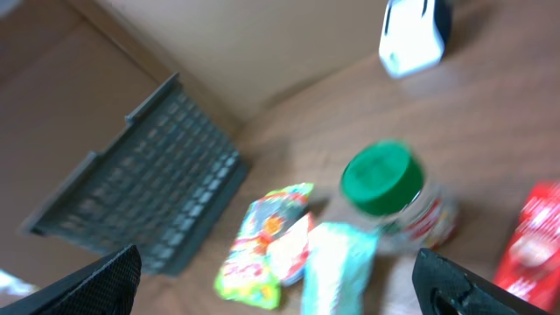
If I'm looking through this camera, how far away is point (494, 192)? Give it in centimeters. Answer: 23.6 cm
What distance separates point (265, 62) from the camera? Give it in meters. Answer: 0.832 m
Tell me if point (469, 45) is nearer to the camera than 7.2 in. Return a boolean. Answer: False
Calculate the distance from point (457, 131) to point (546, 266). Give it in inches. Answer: 6.7 in
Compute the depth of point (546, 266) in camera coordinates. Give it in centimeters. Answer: 17.4 cm
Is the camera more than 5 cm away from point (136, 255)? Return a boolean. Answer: True
